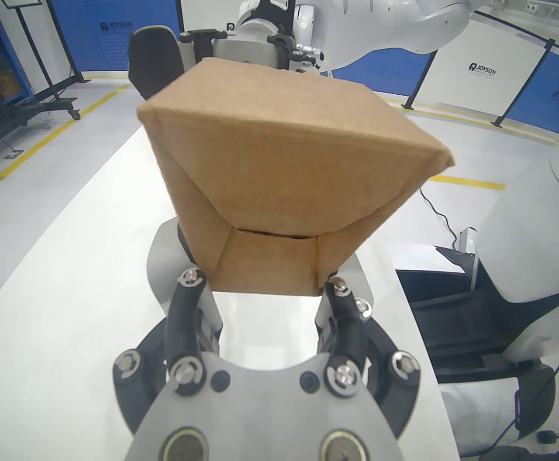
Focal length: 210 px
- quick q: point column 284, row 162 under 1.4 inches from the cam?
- no
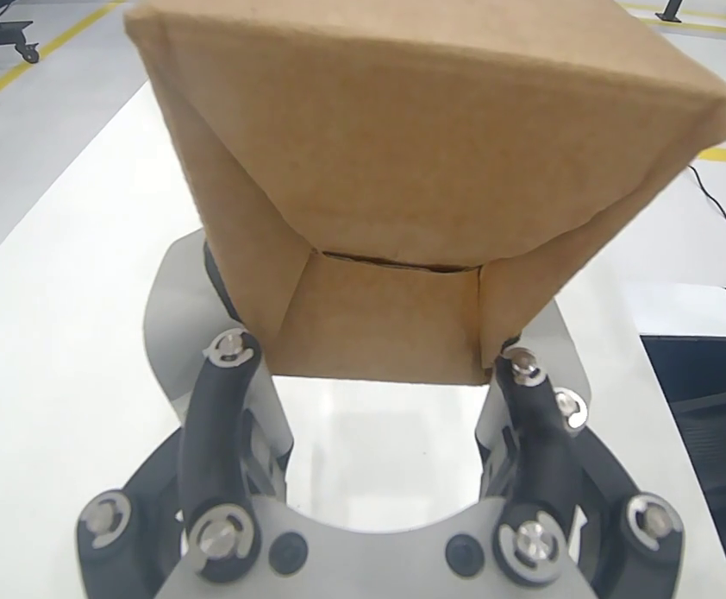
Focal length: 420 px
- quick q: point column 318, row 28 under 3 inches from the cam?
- yes
